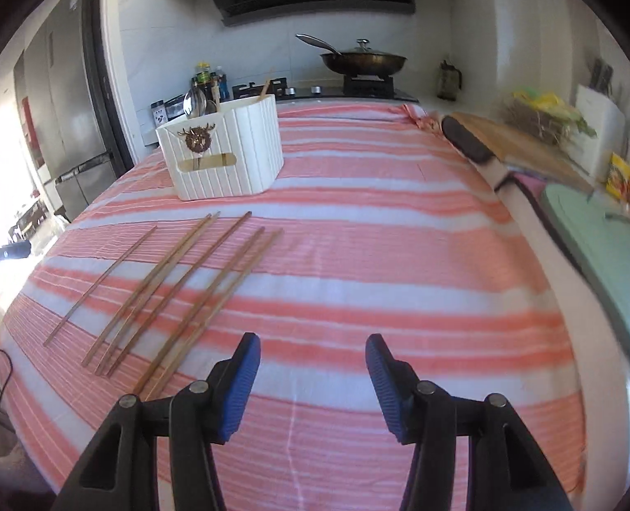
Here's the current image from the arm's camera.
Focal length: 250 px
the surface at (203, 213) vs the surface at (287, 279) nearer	the surface at (287, 279)
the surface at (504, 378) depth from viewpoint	0.127 m
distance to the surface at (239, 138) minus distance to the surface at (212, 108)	-0.068 m
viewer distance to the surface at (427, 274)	0.208 m
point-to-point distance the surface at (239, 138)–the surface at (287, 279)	0.189 m
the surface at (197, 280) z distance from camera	0.223 m
